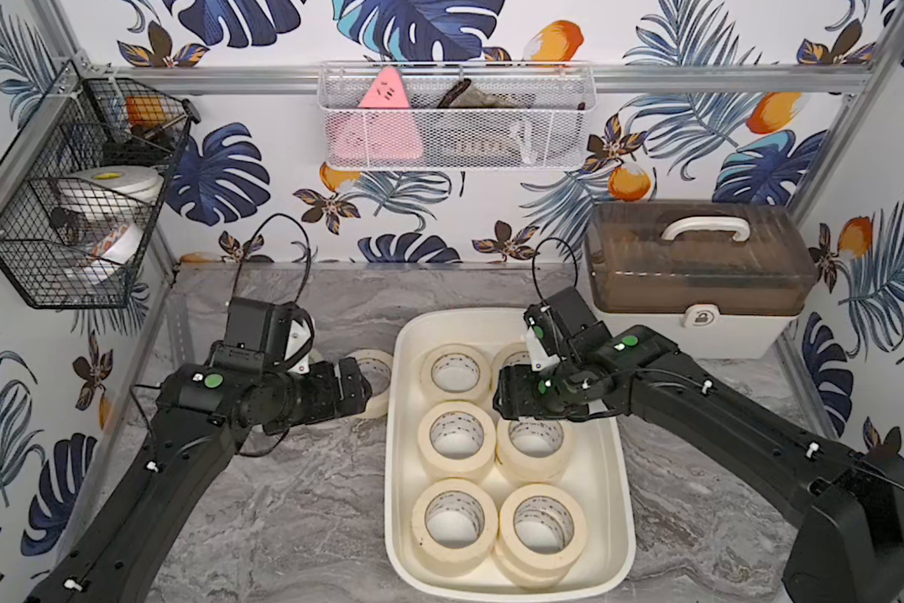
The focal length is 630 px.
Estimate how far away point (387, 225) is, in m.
1.188
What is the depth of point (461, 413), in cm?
94.5
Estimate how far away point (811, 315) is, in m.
1.135
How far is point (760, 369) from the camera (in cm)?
108.4
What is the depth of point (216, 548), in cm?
88.4
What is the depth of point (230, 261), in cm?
127.4
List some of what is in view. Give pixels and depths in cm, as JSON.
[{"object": "cream tape roll", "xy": [457, 373], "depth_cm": 106.6}, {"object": "cream tape roll", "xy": [456, 440], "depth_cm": 98.6}, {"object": "black wire basket", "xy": [70, 212], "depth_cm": 82.1}, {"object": "brown lidded storage case", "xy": [741, 270], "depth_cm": 109.9}, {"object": "white object in black basket", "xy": [104, 207], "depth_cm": 82.3}, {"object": "cream tape roll", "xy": [542, 533], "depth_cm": 90.0}]
